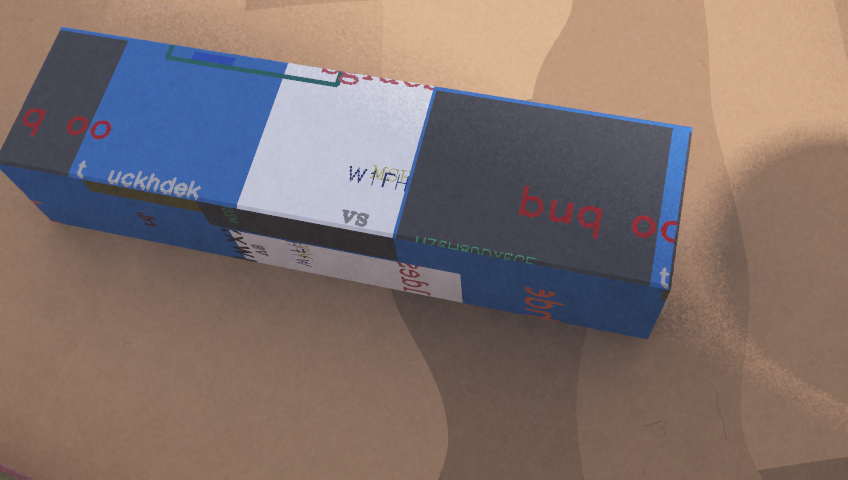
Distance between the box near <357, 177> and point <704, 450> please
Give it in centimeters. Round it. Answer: 11 centimeters
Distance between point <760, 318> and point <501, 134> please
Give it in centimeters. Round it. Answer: 9 centimeters
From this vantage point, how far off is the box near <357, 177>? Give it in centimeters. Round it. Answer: 23 centimeters
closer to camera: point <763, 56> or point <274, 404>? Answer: point <274, 404>
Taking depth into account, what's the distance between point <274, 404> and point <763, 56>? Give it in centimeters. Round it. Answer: 18 centimeters
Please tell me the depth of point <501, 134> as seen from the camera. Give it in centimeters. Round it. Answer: 24 centimeters
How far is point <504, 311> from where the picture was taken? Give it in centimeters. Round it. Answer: 25 centimeters
